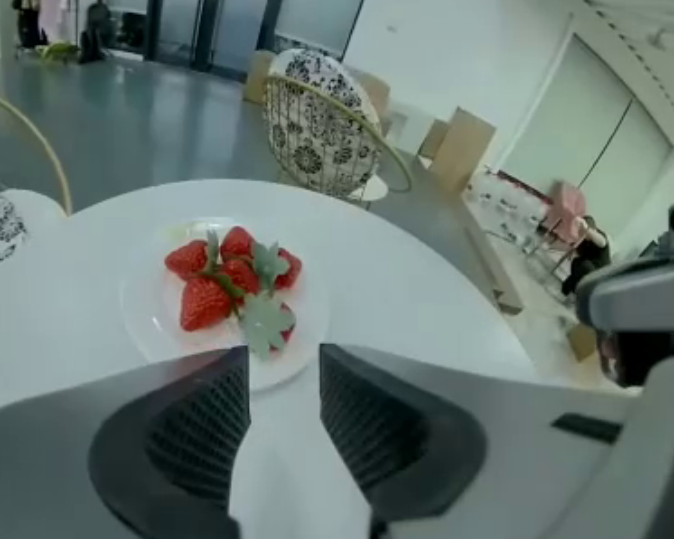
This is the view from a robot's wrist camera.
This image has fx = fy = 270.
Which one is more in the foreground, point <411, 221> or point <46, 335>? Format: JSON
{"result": "point <46, 335>"}
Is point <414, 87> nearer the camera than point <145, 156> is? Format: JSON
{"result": false}
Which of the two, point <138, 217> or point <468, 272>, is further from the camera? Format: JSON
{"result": "point <468, 272>"}
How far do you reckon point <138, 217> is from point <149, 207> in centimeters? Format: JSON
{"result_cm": 2}
